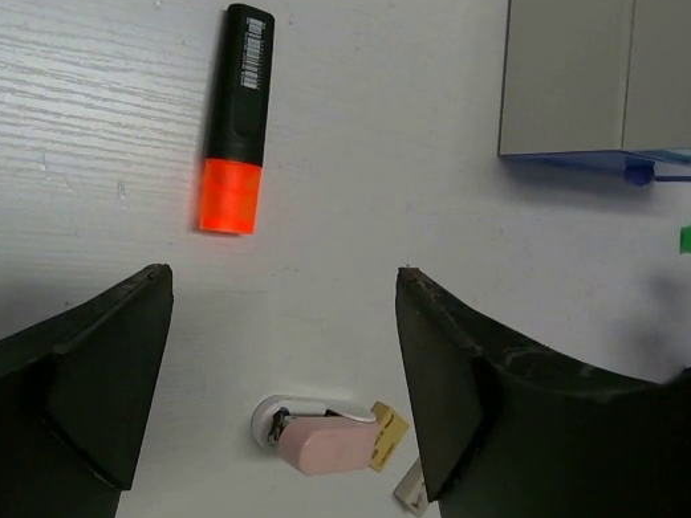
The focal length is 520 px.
The distance from the fingertips to the orange-capped highlighter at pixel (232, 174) is 10 centimetres.
The pink eraser is positioned to the gripper's right.
